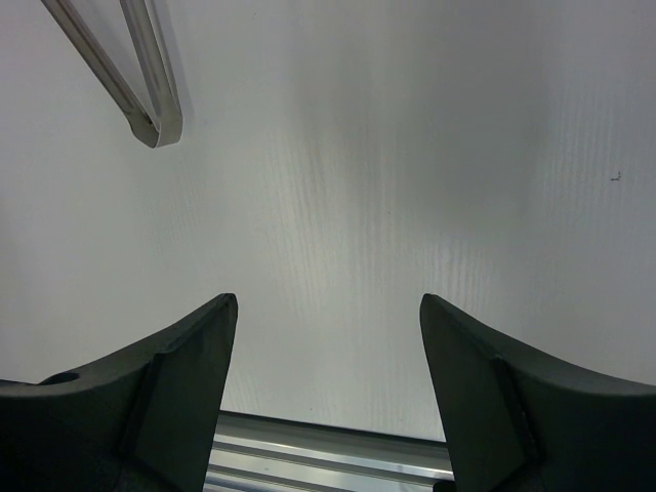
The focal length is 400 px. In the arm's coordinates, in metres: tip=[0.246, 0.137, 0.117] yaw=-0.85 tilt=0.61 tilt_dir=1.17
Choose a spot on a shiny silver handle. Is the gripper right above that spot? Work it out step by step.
Shiny silver handle: pixel (160, 130)
Going straight down, the gripper lands at: (380, 228)
Gap right in the image ≈ -0.133 m
Gap up in the image ≈ 0.059 m
Image right, in the arm's axes = (cos(yaw), sin(yaw)) = (cos(-0.85), sin(-0.85)) = (0.660, -0.751)
Image up, in the arm's axes = (-sin(yaw), cos(yaw)) = (0.751, 0.660)
Move = gap right × image right + gap up × image up = -0.133 × (0.660, -0.751) + 0.059 × (0.751, 0.660) = (-0.043, 0.139) m
Goal = tip + move = (0.246, 0.137) + (-0.043, 0.139) = (0.203, 0.276) m
Length of the move = √((-0.043)² + 0.139²) = 0.145 m
Lined up (within 0.02 m)? 0.145 ≥ 0.02, so no
